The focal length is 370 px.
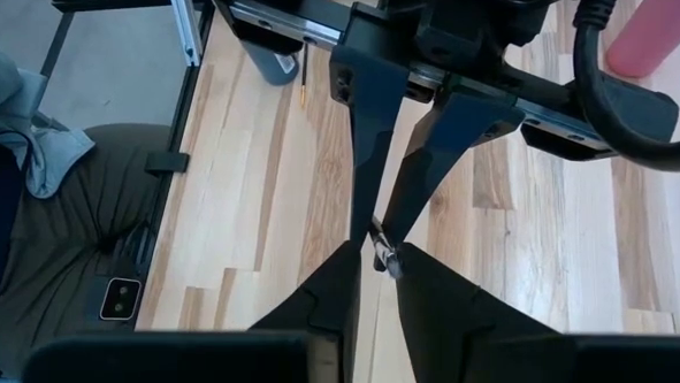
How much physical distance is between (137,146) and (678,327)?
0.863m

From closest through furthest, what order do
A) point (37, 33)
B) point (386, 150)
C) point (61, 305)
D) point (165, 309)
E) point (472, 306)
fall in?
point (472, 306) → point (386, 150) → point (165, 309) → point (61, 305) → point (37, 33)

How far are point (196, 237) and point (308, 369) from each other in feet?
1.455

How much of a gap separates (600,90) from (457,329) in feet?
0.360

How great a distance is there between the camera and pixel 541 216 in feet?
1.214

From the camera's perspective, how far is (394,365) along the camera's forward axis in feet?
1.179

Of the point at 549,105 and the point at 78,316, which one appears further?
the point at 78,316

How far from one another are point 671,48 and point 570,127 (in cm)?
31.2

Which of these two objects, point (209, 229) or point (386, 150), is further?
point (209, 229)

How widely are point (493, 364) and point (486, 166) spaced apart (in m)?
0.373

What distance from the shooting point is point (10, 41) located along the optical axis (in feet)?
6.235

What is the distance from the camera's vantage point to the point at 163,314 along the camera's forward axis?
1.391ft

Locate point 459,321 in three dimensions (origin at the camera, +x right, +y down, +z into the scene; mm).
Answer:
(20, 22, 63)

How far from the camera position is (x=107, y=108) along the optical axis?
5.365 ft

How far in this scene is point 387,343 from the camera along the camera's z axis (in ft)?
1.202

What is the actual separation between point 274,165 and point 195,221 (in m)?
0.117

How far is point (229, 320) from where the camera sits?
0.406 meters

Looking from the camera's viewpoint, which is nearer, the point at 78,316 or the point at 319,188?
the point at 319,188

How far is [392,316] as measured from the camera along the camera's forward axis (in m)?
0.372

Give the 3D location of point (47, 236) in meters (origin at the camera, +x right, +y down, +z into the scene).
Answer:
(-0.560, 0.086, 0.715)

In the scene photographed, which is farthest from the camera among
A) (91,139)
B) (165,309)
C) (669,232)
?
(91,139)

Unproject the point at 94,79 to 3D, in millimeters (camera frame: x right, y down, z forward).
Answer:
(-1117, -509, 1701)

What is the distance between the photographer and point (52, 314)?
2.255 ft
